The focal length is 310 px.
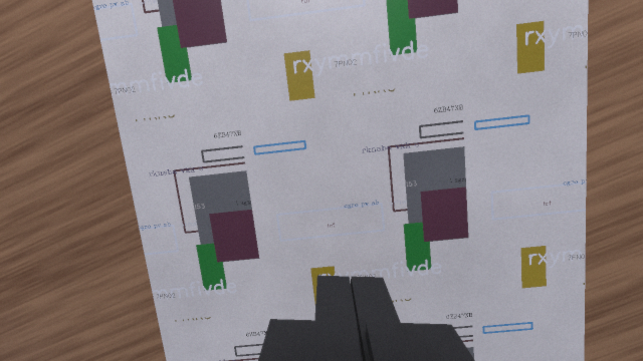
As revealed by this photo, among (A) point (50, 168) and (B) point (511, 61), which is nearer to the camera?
(B) point (511, 61)

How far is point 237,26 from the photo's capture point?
0.103m

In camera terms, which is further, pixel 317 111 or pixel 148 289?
pixel 148 289

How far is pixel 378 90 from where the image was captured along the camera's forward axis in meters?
0.105

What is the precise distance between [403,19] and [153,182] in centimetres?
10.5

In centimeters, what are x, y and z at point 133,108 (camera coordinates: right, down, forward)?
(-6.7, -2.5, 10.8)

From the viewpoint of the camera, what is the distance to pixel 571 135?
0.348 feet

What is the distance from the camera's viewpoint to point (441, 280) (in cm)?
11.5

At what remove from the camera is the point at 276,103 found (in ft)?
0.351

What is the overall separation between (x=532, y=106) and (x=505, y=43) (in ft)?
0.077

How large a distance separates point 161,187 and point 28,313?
0.093m

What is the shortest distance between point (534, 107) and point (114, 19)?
0.481 ft

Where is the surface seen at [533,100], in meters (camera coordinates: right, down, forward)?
(0.073, -0.027, 0.105)

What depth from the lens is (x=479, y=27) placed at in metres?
0.102

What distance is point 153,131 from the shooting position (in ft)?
0.359

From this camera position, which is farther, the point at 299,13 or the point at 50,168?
the point at 50,168

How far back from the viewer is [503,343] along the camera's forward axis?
118 mm
